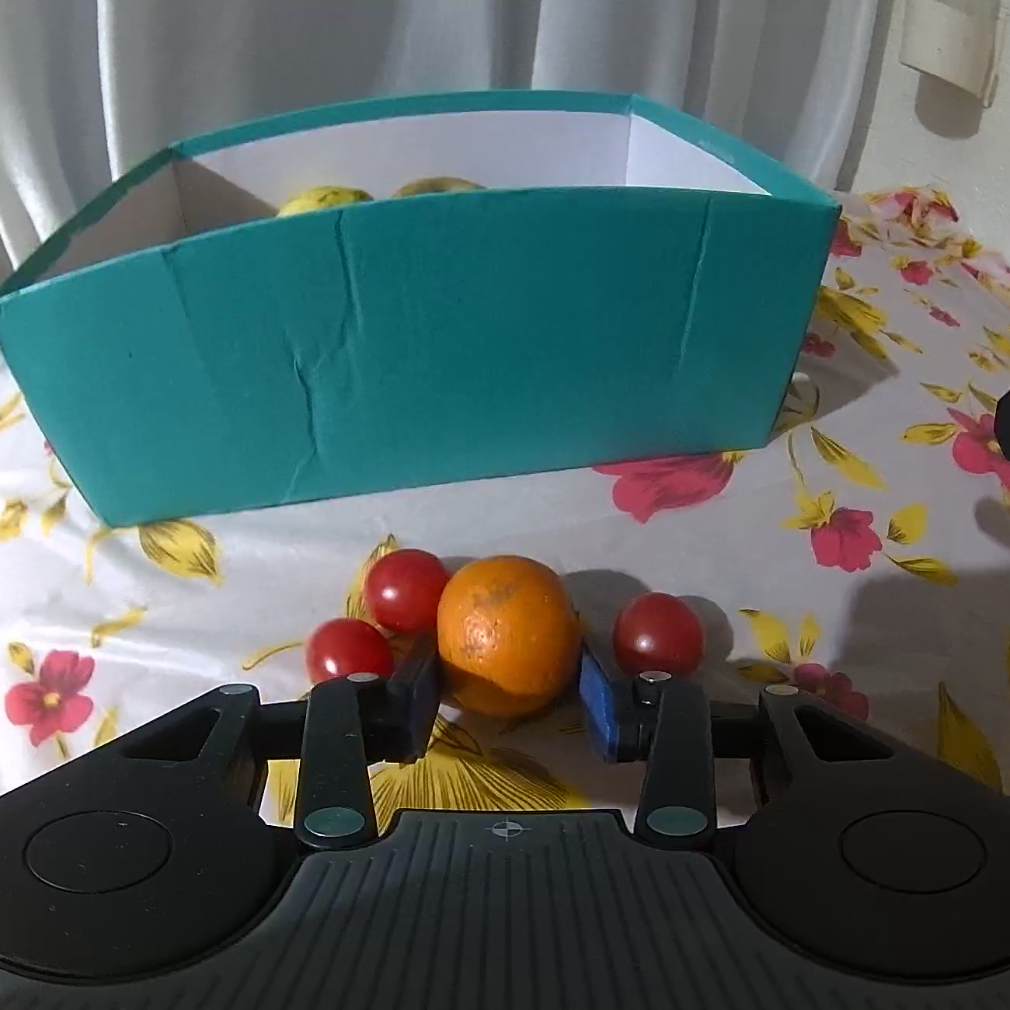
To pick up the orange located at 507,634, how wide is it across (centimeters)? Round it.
3
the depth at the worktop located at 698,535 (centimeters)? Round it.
20
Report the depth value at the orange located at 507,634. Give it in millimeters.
124
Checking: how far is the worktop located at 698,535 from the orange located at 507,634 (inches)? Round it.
4
